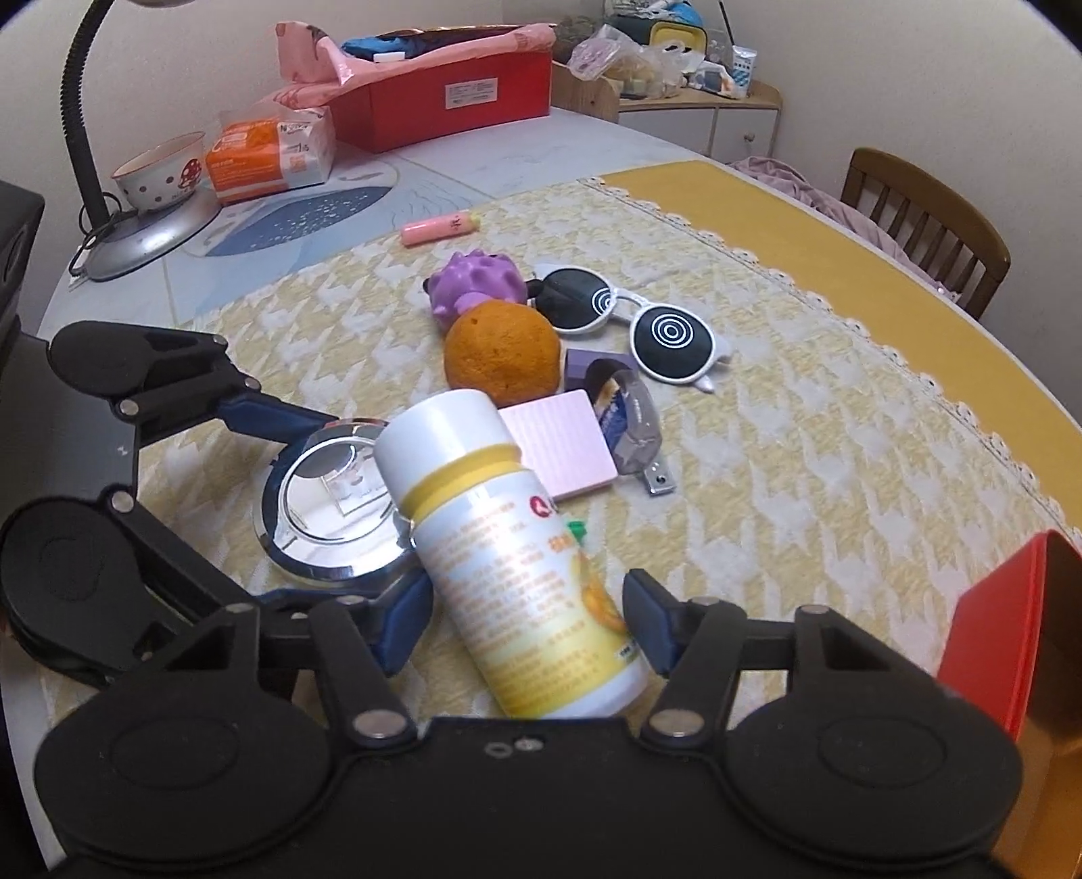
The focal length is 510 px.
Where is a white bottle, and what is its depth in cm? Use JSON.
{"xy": [542, 630], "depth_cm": 12.8}
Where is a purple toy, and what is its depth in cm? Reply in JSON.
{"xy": [475, 279], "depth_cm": 24.2}
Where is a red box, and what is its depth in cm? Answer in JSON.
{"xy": [464, 96], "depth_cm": 52.1}
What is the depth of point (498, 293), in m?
0.245
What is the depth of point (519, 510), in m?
0.136
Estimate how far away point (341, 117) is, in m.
0.504
